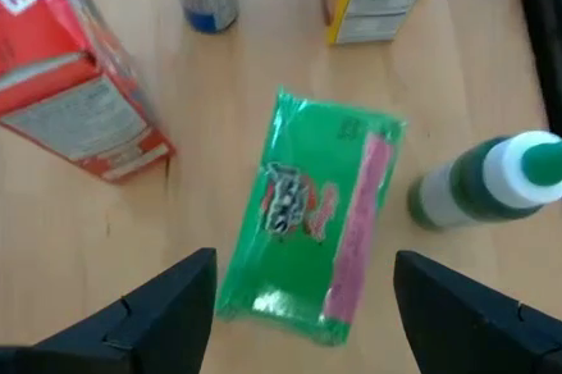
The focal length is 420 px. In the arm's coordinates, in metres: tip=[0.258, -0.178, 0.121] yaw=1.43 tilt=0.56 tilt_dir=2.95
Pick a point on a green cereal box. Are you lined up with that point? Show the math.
Green cereal box: at (316, 220)
Where the gripper would land: (302, 267)
Error right in the picture ≈ 0.004 m
Error up in the picture ≈ 0.013 m
Picture right, in the arm's axes = (cos(yaw), sin(yaw)) = (cos(1.43), sin(1.43)) = (0.140, 0.990)
Picture up, in the arm's axes = (-sin(yaw), cos(yaw)) = (-0.990, 0.140)
Move = error right × picture right + error up × picture up = 0.004 × (0.140, 0.990) + 0.013 × (-0.990, 0.140) = (-0.012, 0.006) m
Goal = tip + move = (0.258, -0.178) + (-0.012, 0.006) = (0.246, -0.172) m
Distance to move = √((-0.012)² + 0.006²) = 0.013 m
Lined up (within 0.02 m)? 0.013 < 0.02, so yes
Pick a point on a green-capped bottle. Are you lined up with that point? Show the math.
Green-capped bottle: at (499, 182)
Where the gripper would land: (302, 267)
Error right in the picture ≈ 0.078 m
Error up in the picture ≈ 0.031 m
Picture right, in the arm's axes = (cos(yaw), sin(yaw)) = (cos(1.43), sin(1.43)) = (0.140, 0.990)
Picture up, in the arm's axes = (-sin(yaw), cos(yaw)) = (-0.990, 0.140)
Move = error right × picture right + error up × picture up = 0.078 × (0.140, 0.990) + 0.031 × (-0.990, 0.140) = (-0.020, 0.082) m
Goal = tip + move = (0.258, -0.178) + (-0.020, 0.082) = (0.238, -0.096) m
Distance to move = √((-0.020)² + 0.082²) = 0.084 m
Lined up (within 0.02 m)? 0.084 ≥ 0.02, so no
